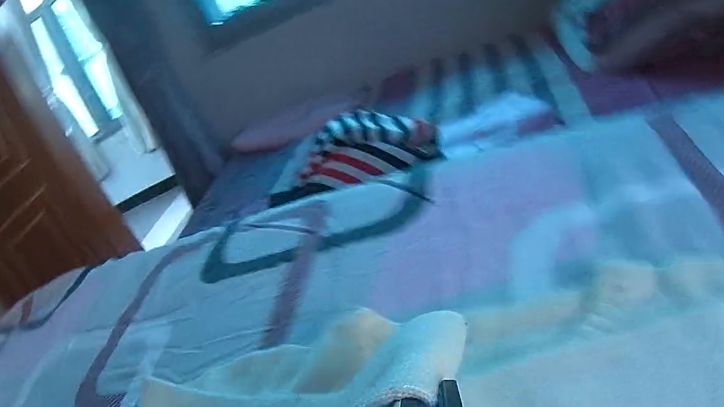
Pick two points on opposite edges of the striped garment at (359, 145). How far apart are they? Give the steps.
True size ≈ 26.7 cm
Opposite edges: (306, 161), (432, 124)
Apparent size = √((432 − 306)² + (161 − 124)²) = 131 px
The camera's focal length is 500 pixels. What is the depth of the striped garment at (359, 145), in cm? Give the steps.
Distance from the camera = focal length × true size ÷ apparent size = 500 × 26.7 ÷ 131 = 101.9 cm
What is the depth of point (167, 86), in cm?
181.2
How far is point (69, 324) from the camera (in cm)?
52.4
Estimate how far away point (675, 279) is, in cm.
25.8
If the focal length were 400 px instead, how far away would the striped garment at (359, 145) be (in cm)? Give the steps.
Distance from the camera = focal length × true size ÷ apparent size = 400 × 26.7 ÷ 131 = 81.5 cm
